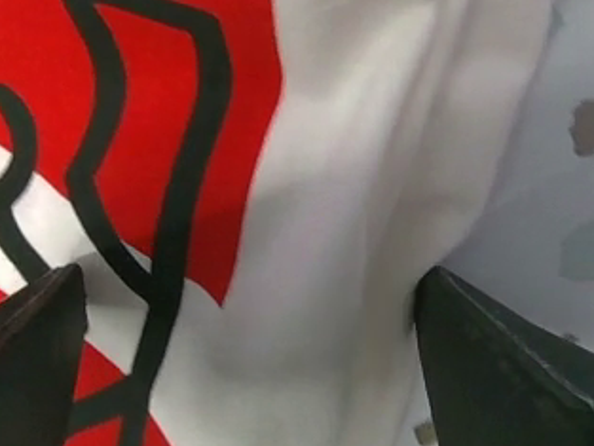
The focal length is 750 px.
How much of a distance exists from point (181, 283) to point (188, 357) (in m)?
0.01

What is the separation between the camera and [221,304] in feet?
0.43

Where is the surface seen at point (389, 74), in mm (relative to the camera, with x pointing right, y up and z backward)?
(14, 22, -111)

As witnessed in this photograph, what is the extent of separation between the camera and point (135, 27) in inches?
4.75

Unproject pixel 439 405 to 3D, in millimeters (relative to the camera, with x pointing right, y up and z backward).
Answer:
(24, -31, -130)

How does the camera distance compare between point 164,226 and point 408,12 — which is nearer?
point 408,12

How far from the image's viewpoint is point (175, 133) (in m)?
0.12

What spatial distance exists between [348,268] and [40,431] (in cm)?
5.5

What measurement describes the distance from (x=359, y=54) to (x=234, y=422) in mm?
71

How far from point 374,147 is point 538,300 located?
0.05m

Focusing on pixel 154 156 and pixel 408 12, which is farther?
pixel 154 156

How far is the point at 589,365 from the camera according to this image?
0.320ft

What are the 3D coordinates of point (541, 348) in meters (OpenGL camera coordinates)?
(0.033, -0.017, -0.103)

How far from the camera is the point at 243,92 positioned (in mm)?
118

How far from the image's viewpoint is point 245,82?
0.12 meters

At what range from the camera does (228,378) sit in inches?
5.38

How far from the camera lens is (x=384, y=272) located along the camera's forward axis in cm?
13.7

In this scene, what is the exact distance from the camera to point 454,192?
134 millimetres

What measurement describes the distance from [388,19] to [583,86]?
42 millimetres

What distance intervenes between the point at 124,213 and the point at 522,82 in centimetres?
7.3
